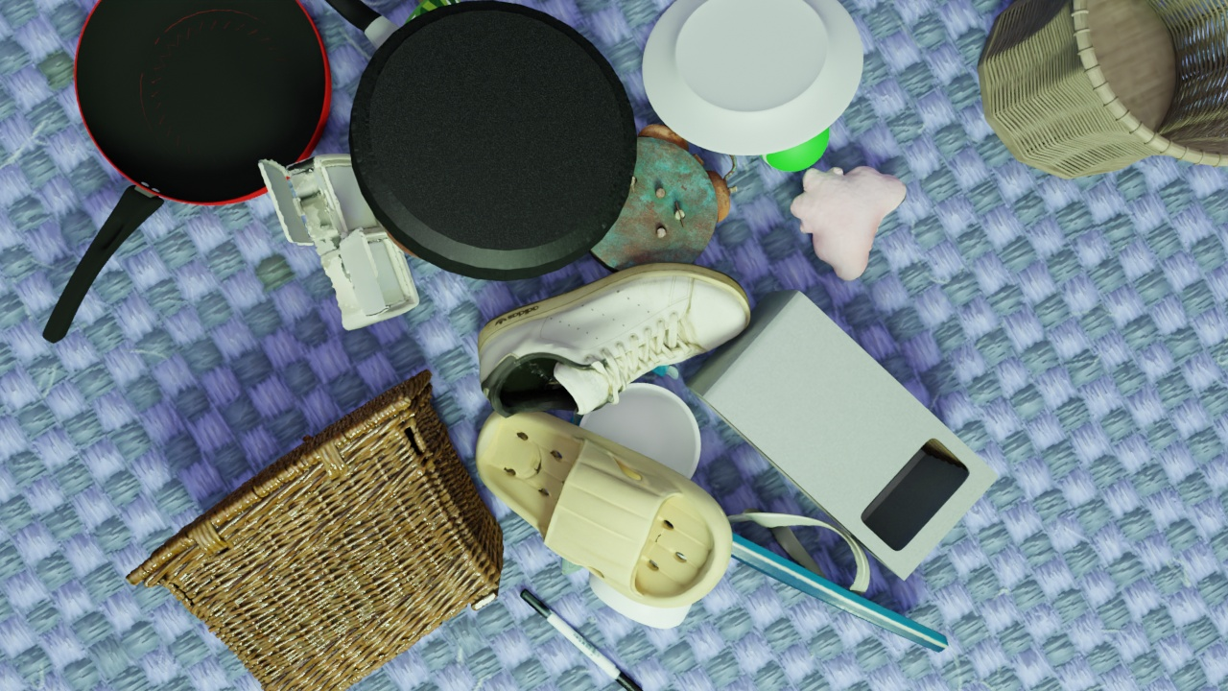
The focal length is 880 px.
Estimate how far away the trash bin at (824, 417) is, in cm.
76.2
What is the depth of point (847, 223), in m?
0.76
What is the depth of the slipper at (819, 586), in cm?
77.3
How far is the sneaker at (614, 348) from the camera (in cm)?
73.5
